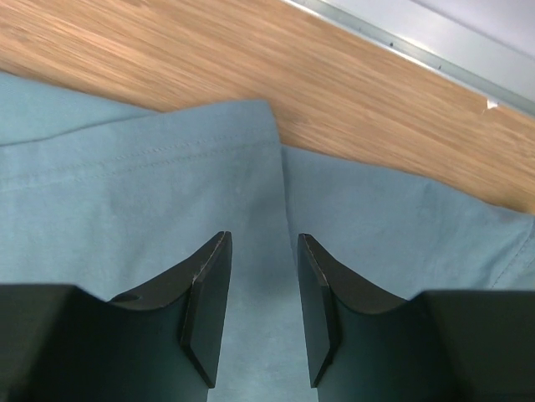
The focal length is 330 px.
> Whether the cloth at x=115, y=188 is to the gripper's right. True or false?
False.
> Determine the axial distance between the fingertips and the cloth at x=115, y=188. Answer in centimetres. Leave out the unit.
3
